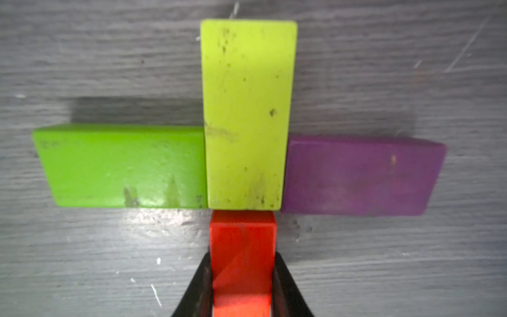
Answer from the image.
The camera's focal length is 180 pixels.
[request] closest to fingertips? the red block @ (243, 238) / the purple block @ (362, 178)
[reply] the red block
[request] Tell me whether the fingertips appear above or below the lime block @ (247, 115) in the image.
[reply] below
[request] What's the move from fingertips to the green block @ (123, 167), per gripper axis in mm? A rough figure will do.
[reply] left by 45 mm, up by 57 mm and back by 6 mm
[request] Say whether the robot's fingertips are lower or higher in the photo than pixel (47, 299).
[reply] higher
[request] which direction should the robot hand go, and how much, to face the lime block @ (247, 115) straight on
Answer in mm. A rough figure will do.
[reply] right by 0 mm and up by 74 mm
